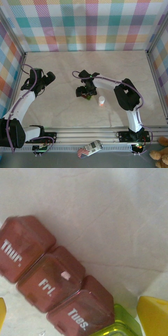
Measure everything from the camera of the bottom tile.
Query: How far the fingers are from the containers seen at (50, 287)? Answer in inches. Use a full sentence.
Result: Measured from the fingertips, the containers seen at (50, 287) is 0.8 inches away.
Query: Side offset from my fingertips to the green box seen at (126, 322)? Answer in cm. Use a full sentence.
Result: Centering the tool tip on the green box seen at (126, 322) calls for a sideways translation of 3.6 centimetres right.
